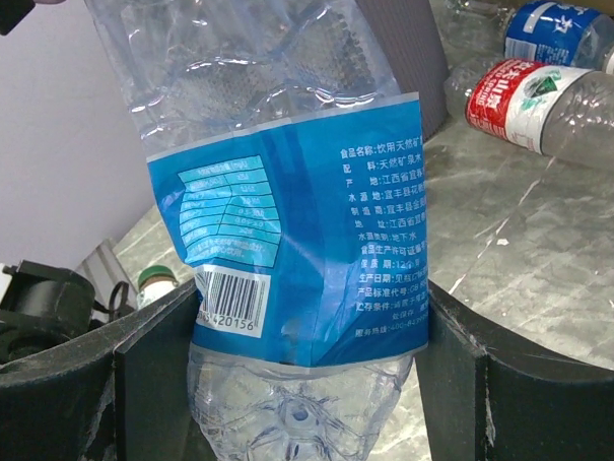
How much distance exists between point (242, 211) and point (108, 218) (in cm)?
65.2

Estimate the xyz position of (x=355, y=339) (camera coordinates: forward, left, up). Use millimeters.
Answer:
(105, -12, -26)

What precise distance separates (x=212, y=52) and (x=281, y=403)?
92mm

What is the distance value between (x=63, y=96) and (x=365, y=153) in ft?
2.049

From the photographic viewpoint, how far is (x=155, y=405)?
3.92 inches

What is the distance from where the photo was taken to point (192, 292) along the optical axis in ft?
0.412

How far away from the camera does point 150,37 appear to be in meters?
0.116

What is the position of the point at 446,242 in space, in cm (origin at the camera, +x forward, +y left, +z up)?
(35.4, -11.4, -1.0)

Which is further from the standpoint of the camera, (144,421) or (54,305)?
(54,305)

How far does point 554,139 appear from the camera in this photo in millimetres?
312

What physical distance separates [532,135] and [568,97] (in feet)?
0.115

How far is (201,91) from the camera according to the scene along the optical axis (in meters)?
0.114

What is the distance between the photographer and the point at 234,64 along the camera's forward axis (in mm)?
112

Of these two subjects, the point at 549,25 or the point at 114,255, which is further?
the point at 114,255

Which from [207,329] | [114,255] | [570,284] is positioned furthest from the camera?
[114,255]

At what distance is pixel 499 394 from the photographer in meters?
0.067

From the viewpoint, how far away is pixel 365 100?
0.105 metres

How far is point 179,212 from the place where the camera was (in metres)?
0.117

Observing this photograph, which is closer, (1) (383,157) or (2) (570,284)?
(1) (383,157)

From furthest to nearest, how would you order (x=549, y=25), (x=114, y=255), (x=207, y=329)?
1. (x=114, y=255)
2. (x=549, y=25)
3. (x=207, y=329)

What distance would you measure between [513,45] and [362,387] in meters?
0.383

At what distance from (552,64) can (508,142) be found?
0.071m

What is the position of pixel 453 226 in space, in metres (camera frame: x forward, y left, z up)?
(0.359, -0.121, 0.003)
